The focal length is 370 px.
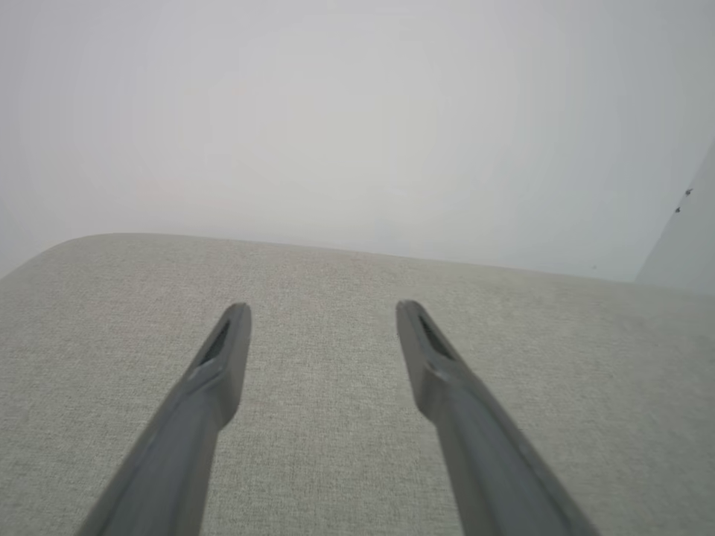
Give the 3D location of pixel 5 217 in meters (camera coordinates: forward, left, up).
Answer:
(0.592, 0.631, 0.091)

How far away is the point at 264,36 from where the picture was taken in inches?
19.86

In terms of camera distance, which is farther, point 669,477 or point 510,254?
point 510,254

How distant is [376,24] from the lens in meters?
0.514

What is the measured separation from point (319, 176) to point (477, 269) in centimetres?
29.7

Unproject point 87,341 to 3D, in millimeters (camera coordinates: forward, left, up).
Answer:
(287, 224, -61)

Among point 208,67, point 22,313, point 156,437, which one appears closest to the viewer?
point 156,437

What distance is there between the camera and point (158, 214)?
623 millimetres

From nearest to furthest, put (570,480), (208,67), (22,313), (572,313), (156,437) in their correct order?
(156,437)
(570,480)
(22,313)
(572,313)
(208,67)

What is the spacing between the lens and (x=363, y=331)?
0.340 meters

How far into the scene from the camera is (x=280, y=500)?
0.206 m

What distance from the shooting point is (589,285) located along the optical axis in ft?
1.698

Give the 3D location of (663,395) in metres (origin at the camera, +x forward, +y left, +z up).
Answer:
(0.327, -0.257, -0.108)

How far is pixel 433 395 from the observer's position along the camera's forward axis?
8.1cm

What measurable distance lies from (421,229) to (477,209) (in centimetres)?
10.6

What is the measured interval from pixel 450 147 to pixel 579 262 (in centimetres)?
37.0

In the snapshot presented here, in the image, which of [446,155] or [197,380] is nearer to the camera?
[197,380]

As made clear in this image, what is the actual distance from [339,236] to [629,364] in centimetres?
45.5

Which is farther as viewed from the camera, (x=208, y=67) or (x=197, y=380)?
(x=208, y=67)

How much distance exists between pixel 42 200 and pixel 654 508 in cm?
85.7

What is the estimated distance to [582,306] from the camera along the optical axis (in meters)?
0.450

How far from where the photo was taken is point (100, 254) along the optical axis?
1.369ft

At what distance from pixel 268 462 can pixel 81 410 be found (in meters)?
0.133
